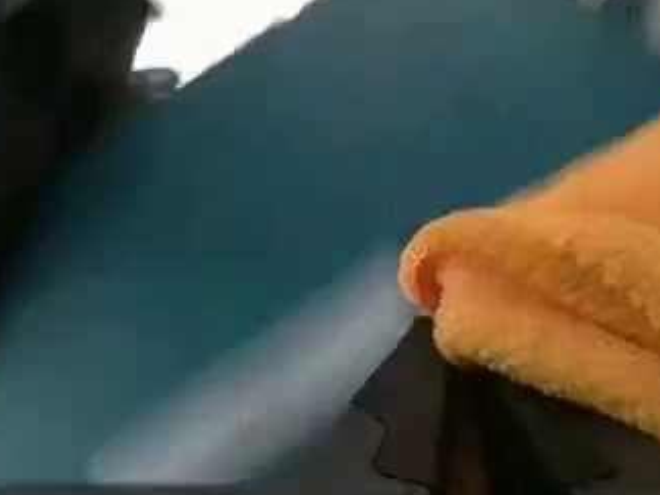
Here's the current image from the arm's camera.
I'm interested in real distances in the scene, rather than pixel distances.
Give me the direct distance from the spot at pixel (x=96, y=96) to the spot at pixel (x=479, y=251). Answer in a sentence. The vector from the spot at pixel (x=96, y=96) to the spot at pixel (x=479, y=251) has a length of 12.6 centimeters.
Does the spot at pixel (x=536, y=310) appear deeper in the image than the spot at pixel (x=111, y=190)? No
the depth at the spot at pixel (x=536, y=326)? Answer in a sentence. The camera's distance to the spot at pixel (x=536, y=326) comes out to 7.7 centimeters.
